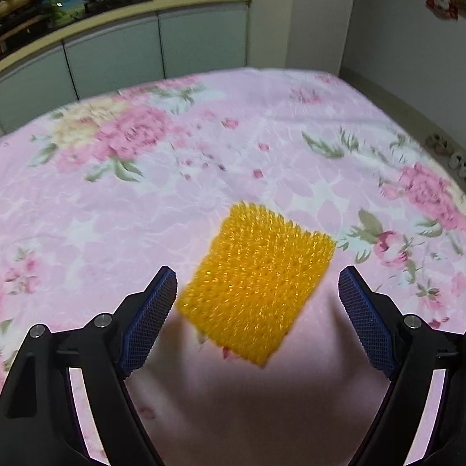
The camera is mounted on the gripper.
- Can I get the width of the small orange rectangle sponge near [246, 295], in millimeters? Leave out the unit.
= 59
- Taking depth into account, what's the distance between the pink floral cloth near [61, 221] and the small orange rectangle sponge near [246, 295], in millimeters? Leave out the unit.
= 155
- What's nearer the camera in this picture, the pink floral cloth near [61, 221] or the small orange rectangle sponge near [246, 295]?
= small orange rectangle sponge
